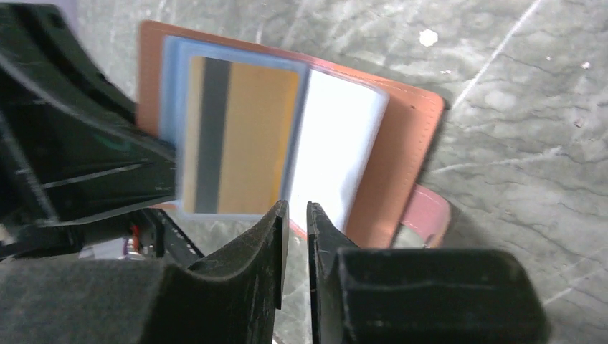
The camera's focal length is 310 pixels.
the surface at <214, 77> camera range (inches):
5.8
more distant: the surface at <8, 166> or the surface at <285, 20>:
surface at <285, 20>
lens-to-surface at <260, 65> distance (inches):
6.0
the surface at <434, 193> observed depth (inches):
5.5
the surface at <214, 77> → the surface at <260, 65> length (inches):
0.9
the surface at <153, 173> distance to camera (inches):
6.4
